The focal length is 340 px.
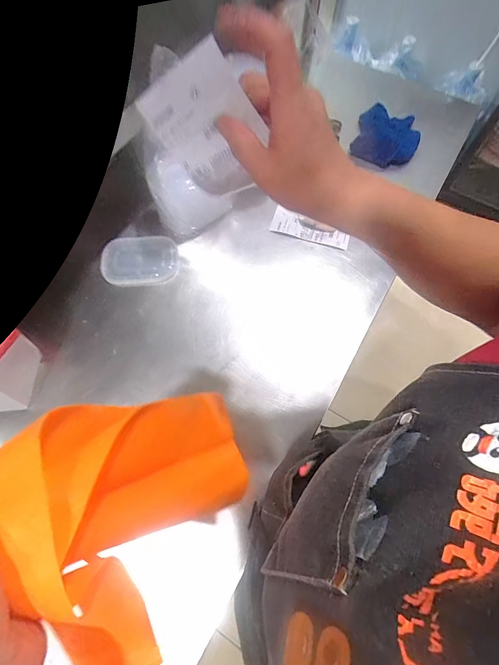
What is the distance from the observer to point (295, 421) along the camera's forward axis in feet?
1.73

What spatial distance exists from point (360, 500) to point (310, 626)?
62mm

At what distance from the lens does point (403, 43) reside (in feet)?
3.15

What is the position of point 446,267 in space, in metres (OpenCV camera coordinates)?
(0.175, -0.058, 0.302)

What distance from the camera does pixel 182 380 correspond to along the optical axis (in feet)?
1.82

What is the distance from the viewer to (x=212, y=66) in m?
0.23

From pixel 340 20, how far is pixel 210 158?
1159 mm

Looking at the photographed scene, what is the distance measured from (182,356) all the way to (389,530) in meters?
0.46

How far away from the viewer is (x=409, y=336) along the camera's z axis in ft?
3.90

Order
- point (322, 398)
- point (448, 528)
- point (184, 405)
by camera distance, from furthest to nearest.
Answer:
point (322, 398), point (184, 405), point (448, 528)

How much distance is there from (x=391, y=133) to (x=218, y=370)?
591 millimetres

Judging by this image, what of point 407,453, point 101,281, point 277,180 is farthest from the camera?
point 101,281

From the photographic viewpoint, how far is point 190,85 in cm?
24.2

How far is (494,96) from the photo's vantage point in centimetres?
132.8

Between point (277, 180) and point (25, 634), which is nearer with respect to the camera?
point (25, 634)

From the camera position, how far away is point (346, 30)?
1068 millimetres

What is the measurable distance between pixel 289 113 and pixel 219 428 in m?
0.31

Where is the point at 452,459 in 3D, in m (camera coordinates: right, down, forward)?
(0.097, 0.061, 0.163)

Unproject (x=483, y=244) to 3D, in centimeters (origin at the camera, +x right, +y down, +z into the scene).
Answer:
(20.5, -7.7, 29.7)

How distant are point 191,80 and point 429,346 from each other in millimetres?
1183

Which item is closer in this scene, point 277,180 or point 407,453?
point 407,453

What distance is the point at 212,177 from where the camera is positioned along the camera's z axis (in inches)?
11.42

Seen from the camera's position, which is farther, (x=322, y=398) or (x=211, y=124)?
(x=322, y=398)
